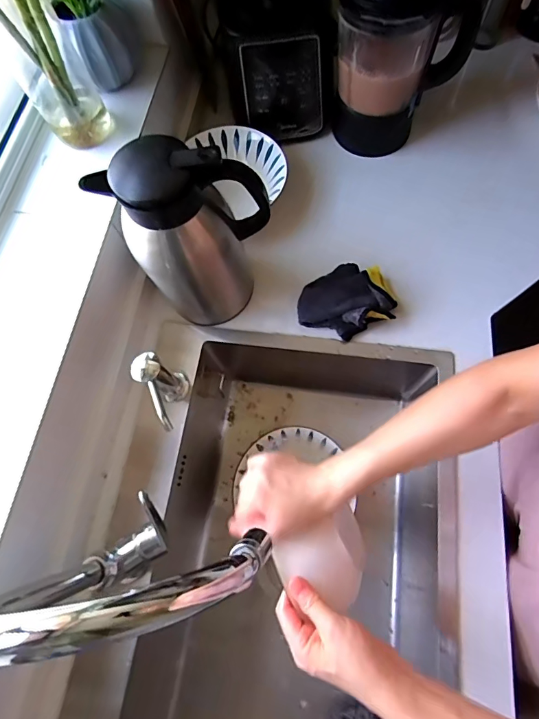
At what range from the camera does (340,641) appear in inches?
16.71

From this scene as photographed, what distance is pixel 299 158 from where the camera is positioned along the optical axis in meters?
0.749

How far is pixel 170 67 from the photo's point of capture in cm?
68.3

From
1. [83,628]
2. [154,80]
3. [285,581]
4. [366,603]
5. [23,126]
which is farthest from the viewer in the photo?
[366,603]

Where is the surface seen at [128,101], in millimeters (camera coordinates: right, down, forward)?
(-216, -396, 624)

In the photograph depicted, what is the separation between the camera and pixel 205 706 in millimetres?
777

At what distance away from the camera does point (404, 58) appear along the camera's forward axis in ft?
1.838

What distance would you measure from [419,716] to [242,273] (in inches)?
20.95

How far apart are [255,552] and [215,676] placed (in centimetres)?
62.1

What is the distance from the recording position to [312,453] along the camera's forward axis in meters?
0.741

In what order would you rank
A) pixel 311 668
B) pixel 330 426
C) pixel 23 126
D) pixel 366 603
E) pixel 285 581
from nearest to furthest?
pixel 311 668 → pixel 285 581 → pixel 23 126 → pixel 366 603 → pixel 330 426

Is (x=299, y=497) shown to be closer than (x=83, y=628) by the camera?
No

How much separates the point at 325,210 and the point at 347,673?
27.25 inches

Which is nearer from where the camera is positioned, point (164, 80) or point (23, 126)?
point (23, 126)

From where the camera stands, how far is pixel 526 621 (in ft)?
1.693

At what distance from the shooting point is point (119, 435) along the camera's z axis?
2.118 ft

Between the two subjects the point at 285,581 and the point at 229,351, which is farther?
the point at 229,351

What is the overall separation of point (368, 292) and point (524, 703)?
580 millimetres

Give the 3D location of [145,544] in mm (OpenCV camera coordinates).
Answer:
(-144, 213, 537)

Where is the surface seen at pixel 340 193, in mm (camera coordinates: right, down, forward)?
(139, -323, 783)

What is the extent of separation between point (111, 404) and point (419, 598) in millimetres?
564

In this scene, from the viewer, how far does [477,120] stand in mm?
686

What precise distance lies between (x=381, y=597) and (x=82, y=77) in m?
0.927
